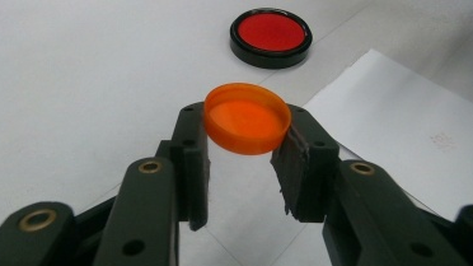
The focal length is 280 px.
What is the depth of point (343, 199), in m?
0.07
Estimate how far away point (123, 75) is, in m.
0.21
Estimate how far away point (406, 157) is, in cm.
17.8
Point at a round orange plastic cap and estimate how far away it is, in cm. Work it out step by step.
Position in the image: (247, 117)
Edge pixels: (204, 113), (289, 125)
Apparent size = √((289 - 204)² + (125 - 113)²) = 86 px
Real size ≈ 2.7 cm
Distance from the camera = focal length · real size / apparent size = 280 · 2.7 / 86 = 8.8 cm
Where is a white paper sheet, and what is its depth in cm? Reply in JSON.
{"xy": [408, 125], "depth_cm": 19.3}
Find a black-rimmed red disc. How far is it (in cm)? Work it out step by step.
Position in the image: (270, 33)
Edge pixels: (232, 38), (312, 38)
Apparent size = 312 - 232 = 80 px
Real size ≈ 6.6 cm
Distance from the camera = focal length · real size / apparent size = 280 · 6.6 / 80 = 23.1 cm
